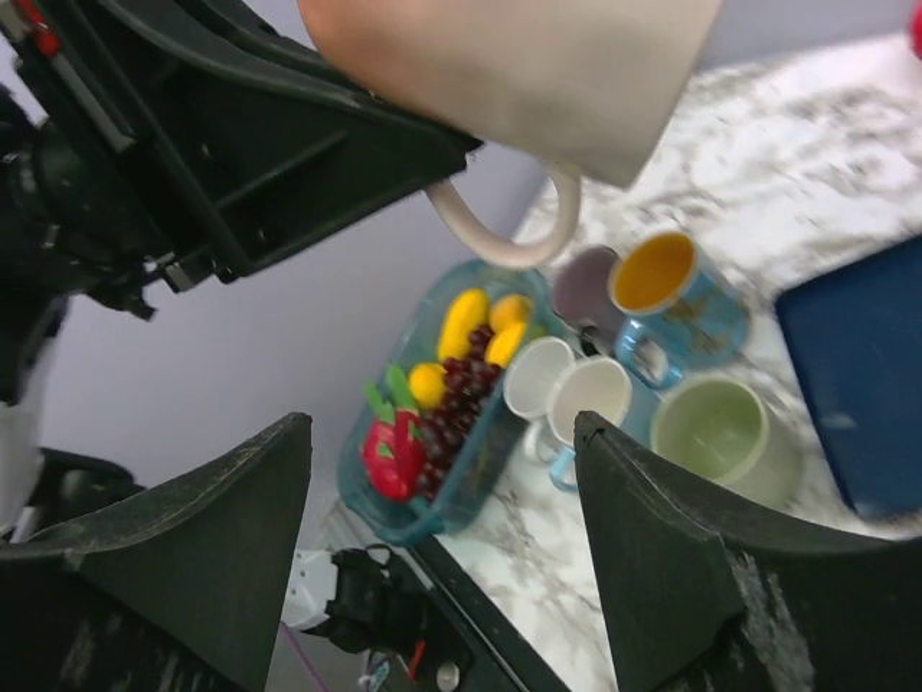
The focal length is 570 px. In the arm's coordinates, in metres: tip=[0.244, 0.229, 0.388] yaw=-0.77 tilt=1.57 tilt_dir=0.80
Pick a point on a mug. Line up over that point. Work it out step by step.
Mug: pixel (715, 428)
Going straight down, the gripper lands at: (864, 655)
Offset right in the image ~ -0.034 m
Offset up in the image ~ 0.170 m
Image right, in the arm's axes = (cos(yaw), sin(yaw)) = (cos(-0.77), sin(-0.77)) = (0.718, -0.696)
Image up, in the arm's axes = (-sin(yaw), cos(yaw)) = (0.696, 0.718)
Move = offset right * image right + offset up * image up = -0.034 * (0.718, -0.696) + 0.170 * (0.696, 0.718) = (0.094, 0.146) m
Target = tip + move = (0.244, 0.229) + (0.094, 0.146) = (0.338, 0.375) m
Length of the move = sqrt(0.094**2 + 0.146**2) = 0.174 m
Lined up before the move (within 0.02 m)? 0.174 >= 0.02, so no
